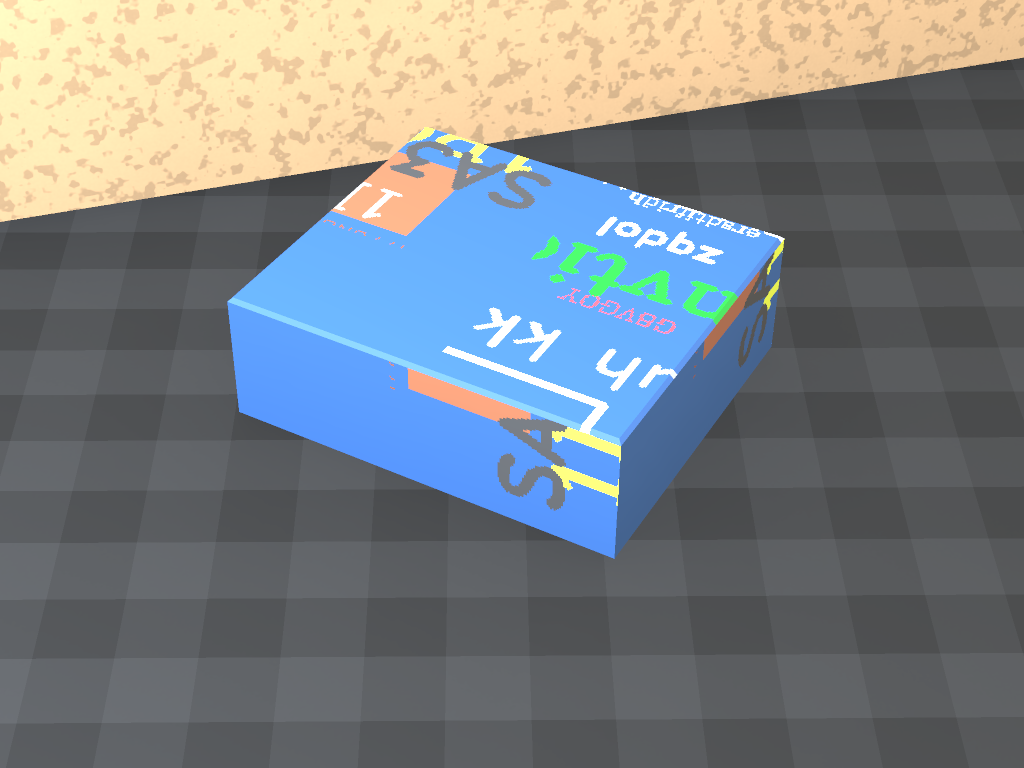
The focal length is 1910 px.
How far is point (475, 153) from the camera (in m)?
0.398
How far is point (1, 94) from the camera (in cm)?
40.4
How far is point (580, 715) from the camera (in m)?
0.317
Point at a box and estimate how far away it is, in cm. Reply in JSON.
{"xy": [509, 334], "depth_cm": 35.0}
